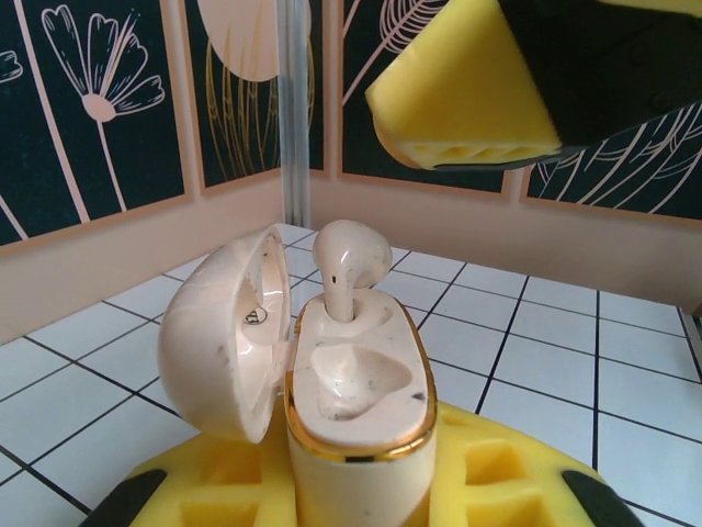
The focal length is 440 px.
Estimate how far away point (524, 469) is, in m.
0.064
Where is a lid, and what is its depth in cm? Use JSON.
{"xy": [225, 326], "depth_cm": 6.0}
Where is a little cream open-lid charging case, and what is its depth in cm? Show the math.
Position in the image: (352, 373)
Endpoints: (163, 385), (428, 370)
Apparent span = √((428 − 163)² + (385 − 370)²) = 265 px
Physical span ≈ 4.0 cm
Distance from the camera = focal length × physical span / apparent span = 440 × 4.0 / 265 = 6.6 cm
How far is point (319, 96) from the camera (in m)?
0.833
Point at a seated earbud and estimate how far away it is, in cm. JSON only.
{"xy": [352, 255], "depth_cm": 8.7}
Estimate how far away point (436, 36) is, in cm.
11.3
